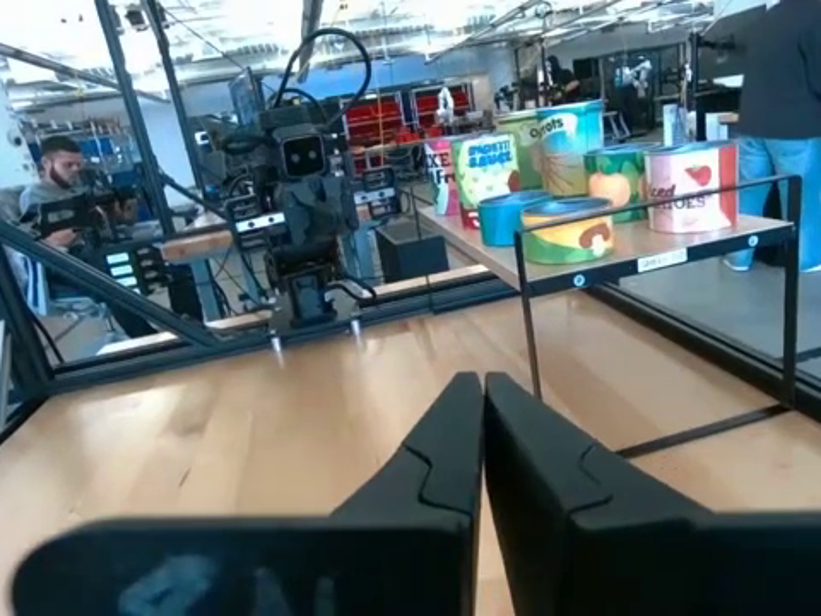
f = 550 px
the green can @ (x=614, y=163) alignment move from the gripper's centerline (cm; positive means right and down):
[+14.0, -0.6]
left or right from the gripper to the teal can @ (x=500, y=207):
right
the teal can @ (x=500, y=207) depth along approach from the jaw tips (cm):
34.6
